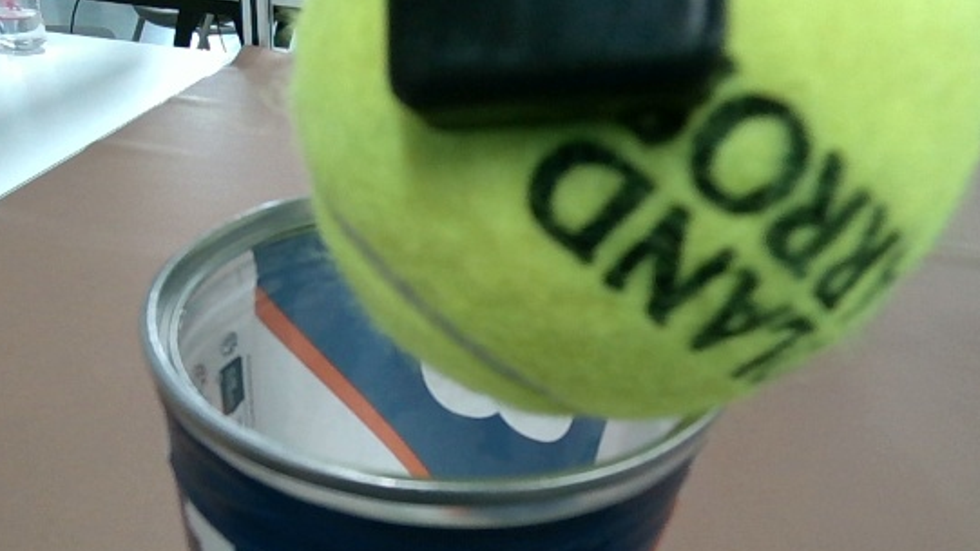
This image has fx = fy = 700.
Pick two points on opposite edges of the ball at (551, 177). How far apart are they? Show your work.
Physical size ≈ 6.5 cm
Endpoints: (312, 177), (968, 177)
Size in pixels = 968 − 312 = 656 px
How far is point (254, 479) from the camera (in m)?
0.080
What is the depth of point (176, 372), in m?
0.085
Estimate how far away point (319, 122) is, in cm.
6.9
